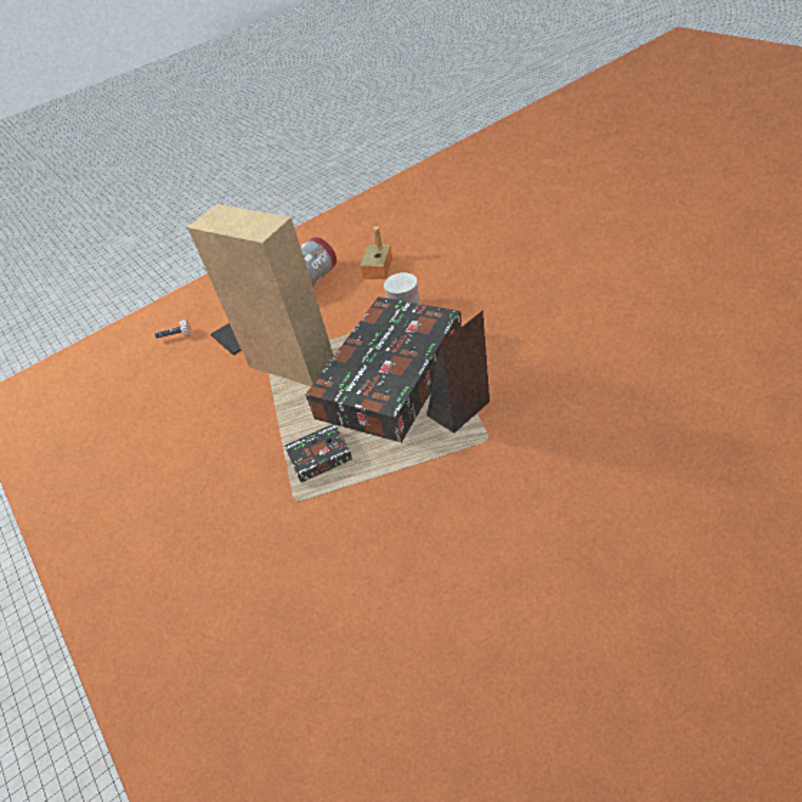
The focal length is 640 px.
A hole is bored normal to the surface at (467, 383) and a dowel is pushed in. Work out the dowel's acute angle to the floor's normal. around 90°
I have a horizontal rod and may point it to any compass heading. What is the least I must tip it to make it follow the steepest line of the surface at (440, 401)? around 90°
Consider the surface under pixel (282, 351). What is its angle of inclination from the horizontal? around 90°
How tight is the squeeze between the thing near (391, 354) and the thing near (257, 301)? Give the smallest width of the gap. around 1.2 inches
